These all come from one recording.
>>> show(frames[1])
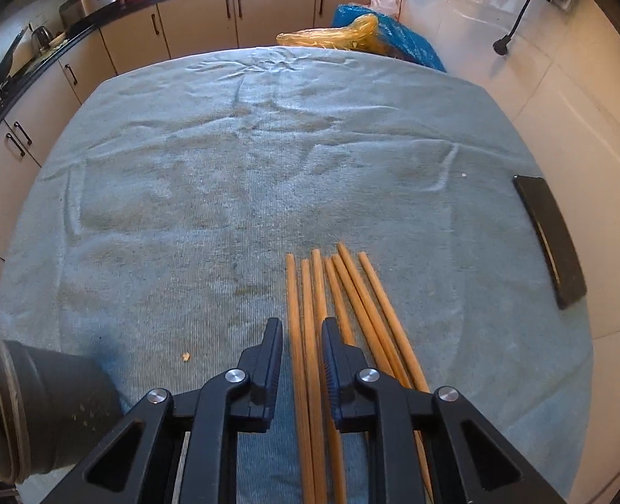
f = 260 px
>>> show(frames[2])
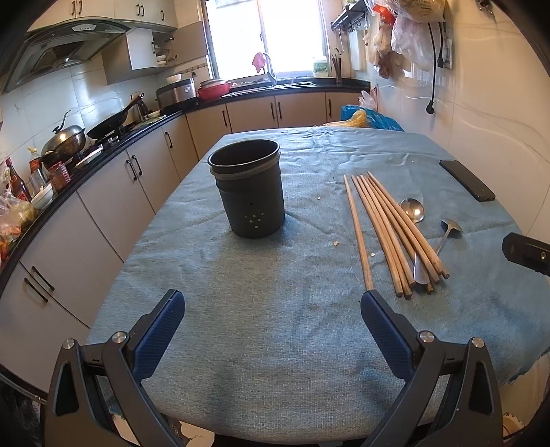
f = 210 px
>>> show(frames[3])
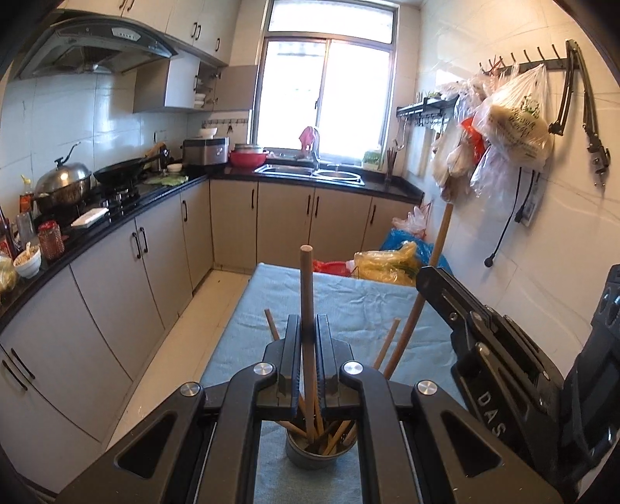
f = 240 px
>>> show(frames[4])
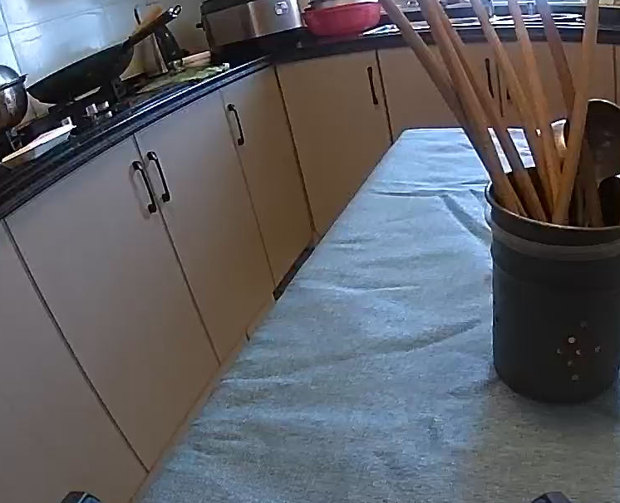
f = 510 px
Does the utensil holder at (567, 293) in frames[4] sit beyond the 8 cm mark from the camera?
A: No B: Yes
B
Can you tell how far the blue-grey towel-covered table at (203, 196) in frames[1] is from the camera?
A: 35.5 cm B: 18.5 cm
B
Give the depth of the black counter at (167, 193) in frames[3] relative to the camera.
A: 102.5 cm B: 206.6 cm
A
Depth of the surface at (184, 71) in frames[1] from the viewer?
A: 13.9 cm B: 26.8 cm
B
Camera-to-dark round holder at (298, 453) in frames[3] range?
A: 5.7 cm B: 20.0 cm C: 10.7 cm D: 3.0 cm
B
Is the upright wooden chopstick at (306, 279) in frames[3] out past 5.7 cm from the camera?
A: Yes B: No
A
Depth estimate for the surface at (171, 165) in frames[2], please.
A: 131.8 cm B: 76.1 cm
A
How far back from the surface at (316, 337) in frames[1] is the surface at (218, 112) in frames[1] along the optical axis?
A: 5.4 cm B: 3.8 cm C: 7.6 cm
C
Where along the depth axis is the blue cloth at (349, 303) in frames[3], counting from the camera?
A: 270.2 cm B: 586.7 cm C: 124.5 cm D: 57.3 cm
D
